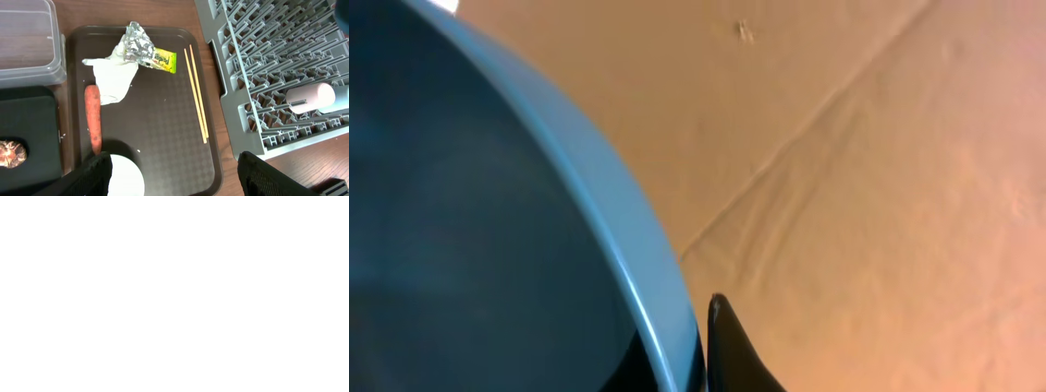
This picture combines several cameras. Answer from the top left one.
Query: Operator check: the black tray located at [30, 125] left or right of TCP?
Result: Left
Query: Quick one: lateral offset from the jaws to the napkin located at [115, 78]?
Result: 128 millimetres left
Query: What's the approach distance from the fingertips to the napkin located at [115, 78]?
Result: About 284 millimetres
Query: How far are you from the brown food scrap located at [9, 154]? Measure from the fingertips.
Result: About 341 millimetres
